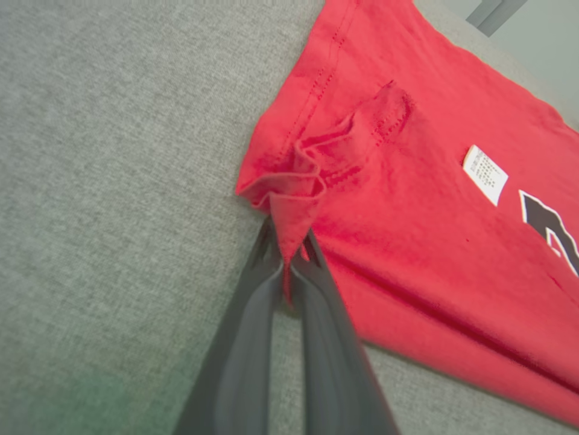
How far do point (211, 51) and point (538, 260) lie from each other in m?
0.185

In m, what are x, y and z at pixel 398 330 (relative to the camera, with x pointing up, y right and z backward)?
(-0.042, 0.040, -0.110)

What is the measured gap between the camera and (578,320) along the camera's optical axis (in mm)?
147

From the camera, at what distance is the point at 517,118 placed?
0.684 ft

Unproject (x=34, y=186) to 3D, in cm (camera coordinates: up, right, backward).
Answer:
(0.9, -7.7, -8.3)

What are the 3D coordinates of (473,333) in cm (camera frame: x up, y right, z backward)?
(-4.7, 7.5, -12.2)

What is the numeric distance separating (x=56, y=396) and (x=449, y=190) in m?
0.162

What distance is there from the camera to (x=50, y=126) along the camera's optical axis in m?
0.089

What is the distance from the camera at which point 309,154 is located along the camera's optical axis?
11.5 cm

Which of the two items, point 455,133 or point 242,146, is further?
point 455,133

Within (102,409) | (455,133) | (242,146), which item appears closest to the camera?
(102,409)

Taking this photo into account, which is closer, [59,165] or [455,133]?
[59,165]

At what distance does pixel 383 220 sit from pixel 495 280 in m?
0.062

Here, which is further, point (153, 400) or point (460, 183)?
point (460, 183)

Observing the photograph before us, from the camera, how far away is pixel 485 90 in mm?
203

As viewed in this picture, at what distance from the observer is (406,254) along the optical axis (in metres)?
0.119

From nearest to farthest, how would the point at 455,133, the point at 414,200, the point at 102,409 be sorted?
the point at 102,409, the point at 414,200, the point at 455,133

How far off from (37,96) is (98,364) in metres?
0.087

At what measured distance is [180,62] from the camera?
11.3 centimetres

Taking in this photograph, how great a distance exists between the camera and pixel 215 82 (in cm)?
11.5

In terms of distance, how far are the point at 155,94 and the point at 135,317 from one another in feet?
0.254

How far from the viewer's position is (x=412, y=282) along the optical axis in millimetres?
114
